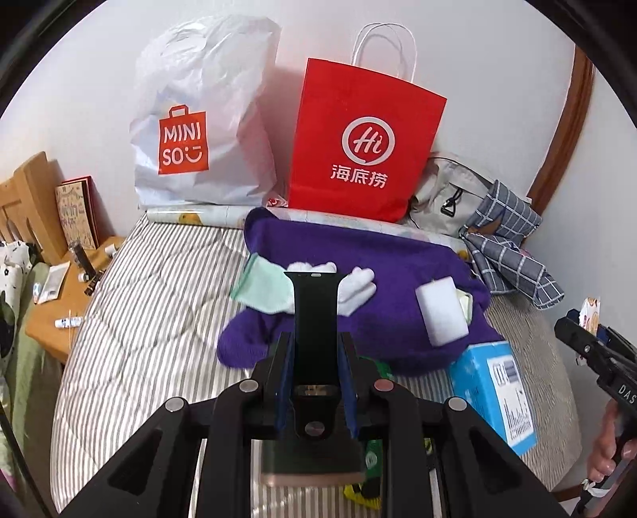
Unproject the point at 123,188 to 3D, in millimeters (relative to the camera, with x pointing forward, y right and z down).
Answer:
(453, -489, -226)

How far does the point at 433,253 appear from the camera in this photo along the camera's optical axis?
0.390 metres

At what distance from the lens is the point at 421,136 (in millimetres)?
327

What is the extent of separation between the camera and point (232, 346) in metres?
0.221

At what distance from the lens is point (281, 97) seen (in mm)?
353

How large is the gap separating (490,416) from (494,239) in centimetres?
38.1

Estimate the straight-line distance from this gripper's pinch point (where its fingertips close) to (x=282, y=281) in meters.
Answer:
0.150

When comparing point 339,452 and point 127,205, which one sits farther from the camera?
point 127,205

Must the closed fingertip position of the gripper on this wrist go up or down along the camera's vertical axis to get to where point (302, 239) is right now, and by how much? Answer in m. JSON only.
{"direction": "up", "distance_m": 0.090}

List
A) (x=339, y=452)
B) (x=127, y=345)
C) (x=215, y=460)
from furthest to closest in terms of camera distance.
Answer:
(x=127, y=345), (x=339, y=452), (x=215, y=460)

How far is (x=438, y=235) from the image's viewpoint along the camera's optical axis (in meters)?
0.414

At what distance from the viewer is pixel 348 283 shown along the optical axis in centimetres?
28.8

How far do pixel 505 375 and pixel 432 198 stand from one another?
0.355 metres

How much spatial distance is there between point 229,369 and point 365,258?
0.252 metres

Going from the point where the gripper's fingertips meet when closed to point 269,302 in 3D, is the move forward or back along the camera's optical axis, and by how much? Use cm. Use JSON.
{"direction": "forward", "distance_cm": 12.3}

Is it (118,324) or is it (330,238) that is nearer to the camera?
(118,324)

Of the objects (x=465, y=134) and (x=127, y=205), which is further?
(x=127, y=205)

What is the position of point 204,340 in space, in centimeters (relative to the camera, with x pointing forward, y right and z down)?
(25.1, -12.4, 7.2)

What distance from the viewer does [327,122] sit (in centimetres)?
31.7

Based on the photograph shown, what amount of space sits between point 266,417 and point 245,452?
0.016 meters

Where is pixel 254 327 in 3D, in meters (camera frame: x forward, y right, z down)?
(0.237, -0.060, 0.050)

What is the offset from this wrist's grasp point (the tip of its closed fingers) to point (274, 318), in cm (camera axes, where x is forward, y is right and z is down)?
(13.7, -4.4, 1.2)

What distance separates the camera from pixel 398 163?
365 millimetres

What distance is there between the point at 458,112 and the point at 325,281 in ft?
1.772

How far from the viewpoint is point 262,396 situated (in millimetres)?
76

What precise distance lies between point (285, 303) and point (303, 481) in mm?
173

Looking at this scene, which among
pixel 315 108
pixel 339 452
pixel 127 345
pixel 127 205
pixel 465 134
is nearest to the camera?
pixel 339 452
